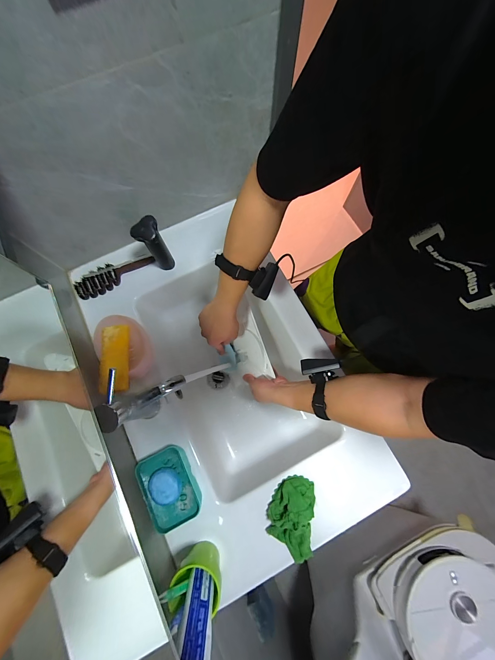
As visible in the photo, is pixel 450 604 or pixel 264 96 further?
pixel 450 604

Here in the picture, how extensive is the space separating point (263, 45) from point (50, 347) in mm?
732

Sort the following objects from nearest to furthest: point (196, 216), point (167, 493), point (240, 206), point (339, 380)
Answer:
point (240, 206)
point (339, 380)
point (167, 493)
point (196, 216)

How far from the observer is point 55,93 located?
0.350 meters

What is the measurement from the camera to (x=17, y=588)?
354 mm

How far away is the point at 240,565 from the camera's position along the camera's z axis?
48.8 centimetres

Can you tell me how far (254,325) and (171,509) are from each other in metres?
0.411

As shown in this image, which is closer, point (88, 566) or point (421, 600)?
point (88, 566)

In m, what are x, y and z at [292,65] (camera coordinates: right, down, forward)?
(0.079, -0.464, 0.445)

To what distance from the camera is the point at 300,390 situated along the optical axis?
48.1 cm

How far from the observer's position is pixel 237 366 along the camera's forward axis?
2.113 feet

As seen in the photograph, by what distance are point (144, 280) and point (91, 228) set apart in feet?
0.505

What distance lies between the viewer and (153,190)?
0.554 m

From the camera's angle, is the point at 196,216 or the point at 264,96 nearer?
the point at 264,96

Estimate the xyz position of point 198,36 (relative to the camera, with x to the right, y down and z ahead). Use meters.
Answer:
(-0.071, -0.425, 0.368)

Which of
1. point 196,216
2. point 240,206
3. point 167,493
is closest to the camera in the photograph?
point 240,206

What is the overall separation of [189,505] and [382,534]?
0.866 meters

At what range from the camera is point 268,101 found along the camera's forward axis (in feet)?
1.622

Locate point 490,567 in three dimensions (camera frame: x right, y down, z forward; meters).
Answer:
(0.722, 0.706, 0.756)

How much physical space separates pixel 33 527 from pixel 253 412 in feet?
1.535

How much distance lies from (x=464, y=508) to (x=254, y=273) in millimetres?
1556

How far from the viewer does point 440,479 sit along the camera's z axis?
4.157 feet

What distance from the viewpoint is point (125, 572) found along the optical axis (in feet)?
1.605
